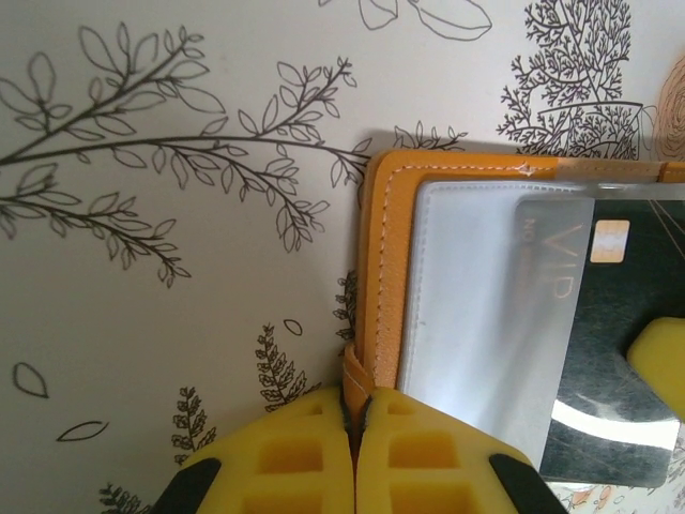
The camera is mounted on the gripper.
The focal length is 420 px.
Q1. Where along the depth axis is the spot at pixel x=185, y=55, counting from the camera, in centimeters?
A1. 6.1

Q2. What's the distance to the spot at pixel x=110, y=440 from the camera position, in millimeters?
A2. 70

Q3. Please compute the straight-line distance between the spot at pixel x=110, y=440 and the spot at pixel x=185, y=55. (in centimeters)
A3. 6.4

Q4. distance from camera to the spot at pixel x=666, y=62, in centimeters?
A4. 12.8

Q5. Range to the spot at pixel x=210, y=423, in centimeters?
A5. 7.9

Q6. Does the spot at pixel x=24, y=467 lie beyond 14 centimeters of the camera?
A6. no

